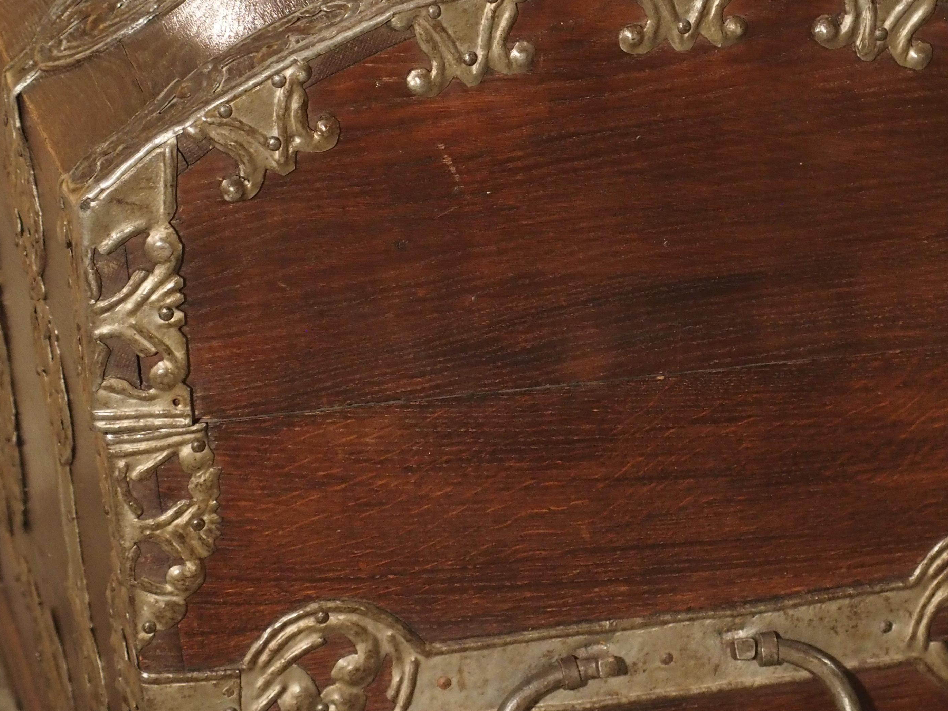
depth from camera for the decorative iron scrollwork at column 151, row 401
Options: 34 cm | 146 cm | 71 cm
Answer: 146 cm
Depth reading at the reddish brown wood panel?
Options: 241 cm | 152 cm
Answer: 152 cm
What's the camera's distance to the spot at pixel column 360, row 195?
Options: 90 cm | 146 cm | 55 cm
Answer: 146 cm
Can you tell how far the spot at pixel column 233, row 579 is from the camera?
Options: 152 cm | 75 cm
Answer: 152 cm
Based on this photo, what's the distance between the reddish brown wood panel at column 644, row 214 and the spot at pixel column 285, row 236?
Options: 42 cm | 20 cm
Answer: 20 cm
